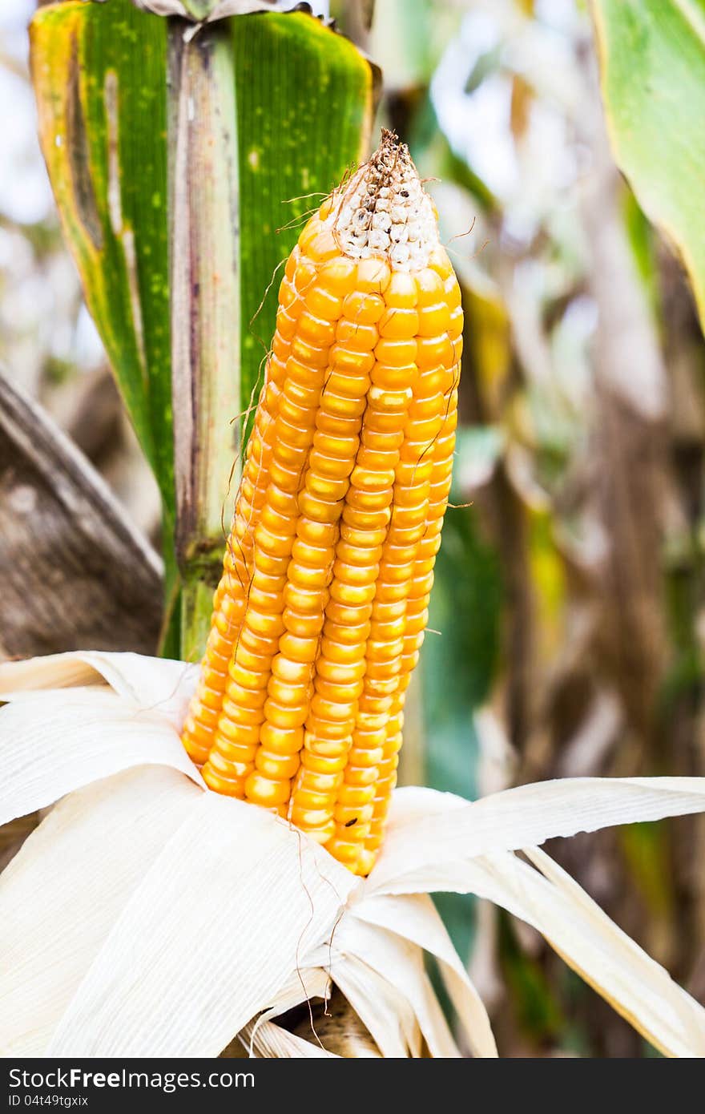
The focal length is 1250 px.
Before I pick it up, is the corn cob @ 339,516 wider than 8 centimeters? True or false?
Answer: false
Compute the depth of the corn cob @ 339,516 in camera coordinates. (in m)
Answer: 0.306 meters
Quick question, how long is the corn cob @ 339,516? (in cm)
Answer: 17.0 centimeters
